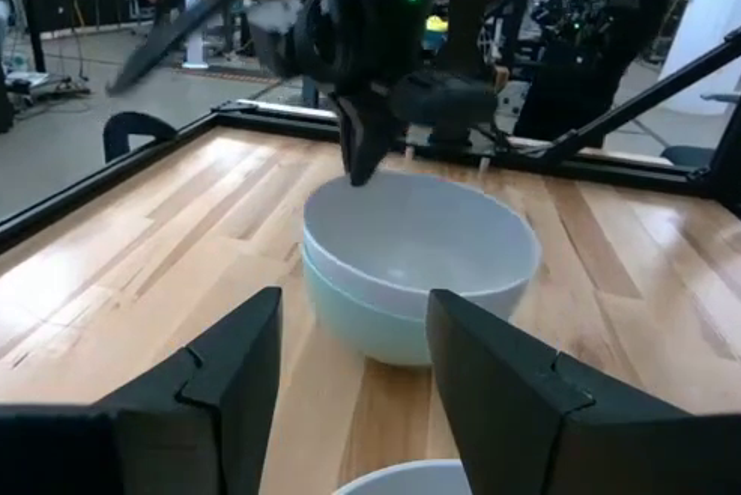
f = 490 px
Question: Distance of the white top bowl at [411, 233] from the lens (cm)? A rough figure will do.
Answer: 36 cm

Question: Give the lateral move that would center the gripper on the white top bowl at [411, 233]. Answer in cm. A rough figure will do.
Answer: Right 6 cm

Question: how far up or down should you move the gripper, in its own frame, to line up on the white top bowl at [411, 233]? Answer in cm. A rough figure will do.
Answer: Down 7 cm

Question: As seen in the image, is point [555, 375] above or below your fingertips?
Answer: Below

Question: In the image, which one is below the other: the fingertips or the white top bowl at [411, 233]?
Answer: The fingertips

